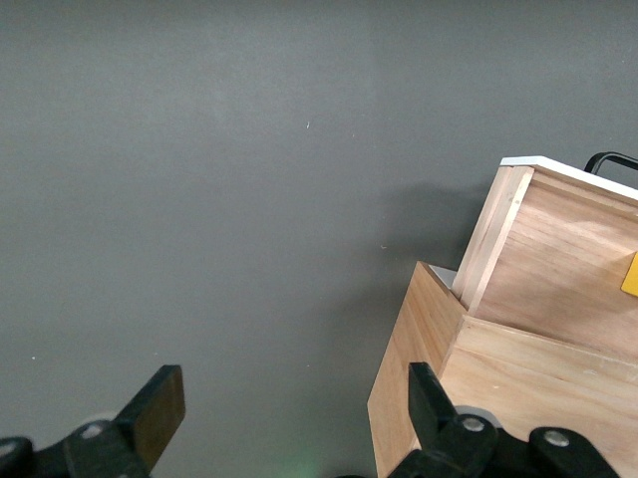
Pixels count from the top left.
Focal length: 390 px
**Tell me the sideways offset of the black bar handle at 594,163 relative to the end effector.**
right by 29.4 centimetres

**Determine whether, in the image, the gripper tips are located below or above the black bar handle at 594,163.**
below

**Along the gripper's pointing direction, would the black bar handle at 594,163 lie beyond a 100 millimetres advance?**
yes

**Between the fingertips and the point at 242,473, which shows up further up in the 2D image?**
the fingertips

